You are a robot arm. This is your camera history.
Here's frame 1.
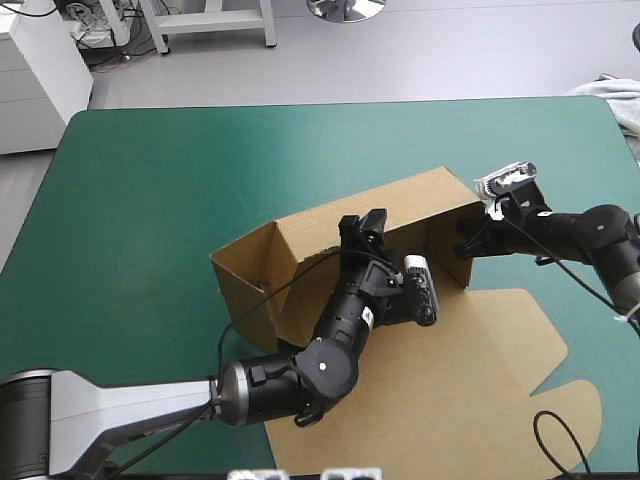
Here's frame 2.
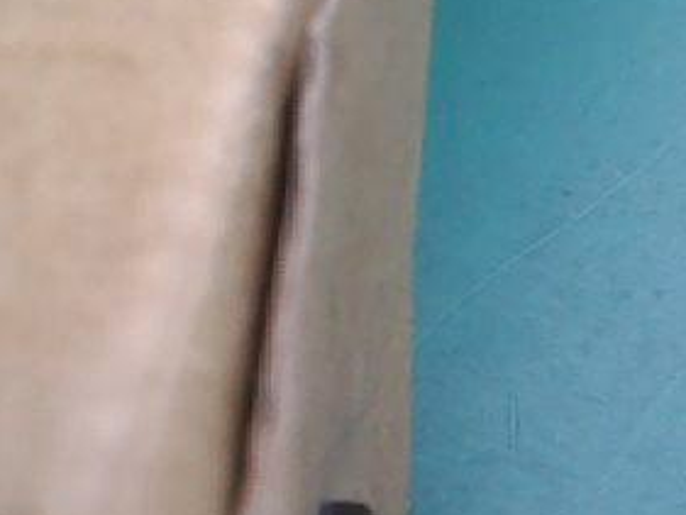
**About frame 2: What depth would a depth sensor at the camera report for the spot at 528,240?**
26.3 cm

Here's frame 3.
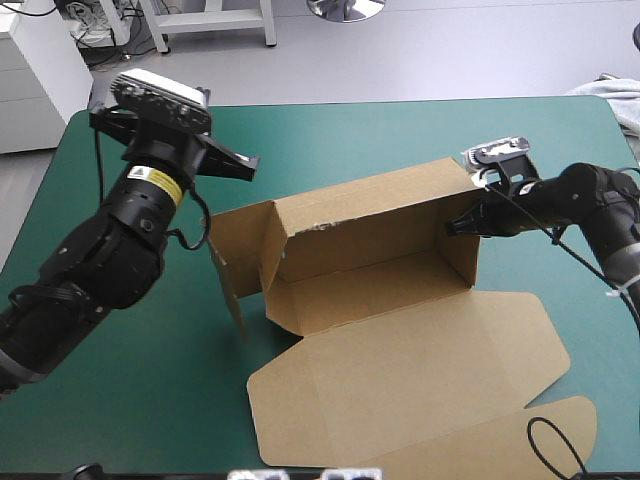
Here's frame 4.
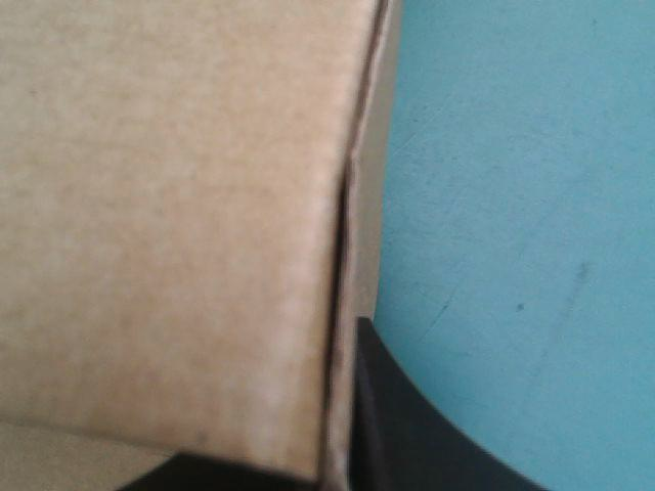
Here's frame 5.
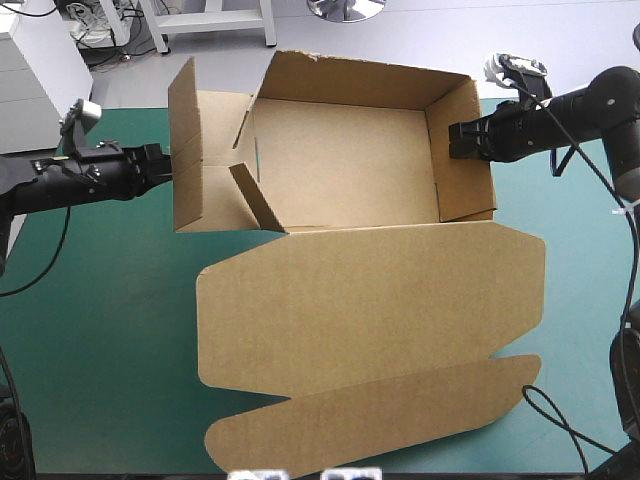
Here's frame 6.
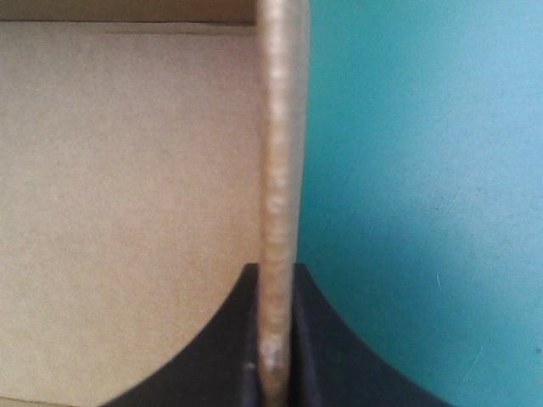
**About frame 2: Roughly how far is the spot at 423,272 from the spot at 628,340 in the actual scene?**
4.5 cm

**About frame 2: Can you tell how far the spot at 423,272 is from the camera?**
26.3 cm

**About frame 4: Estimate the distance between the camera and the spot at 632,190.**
27.2 cm

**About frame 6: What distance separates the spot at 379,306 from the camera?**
34.1 cm

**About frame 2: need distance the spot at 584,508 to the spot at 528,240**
5.9 cm

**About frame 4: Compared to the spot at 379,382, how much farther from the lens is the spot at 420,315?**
18.1 cm

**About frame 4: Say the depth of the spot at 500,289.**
26.9 cm

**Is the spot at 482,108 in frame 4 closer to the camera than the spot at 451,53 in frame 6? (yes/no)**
yes

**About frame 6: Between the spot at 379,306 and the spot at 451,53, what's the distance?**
22.5 cm

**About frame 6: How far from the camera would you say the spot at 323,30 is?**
43.1 cm

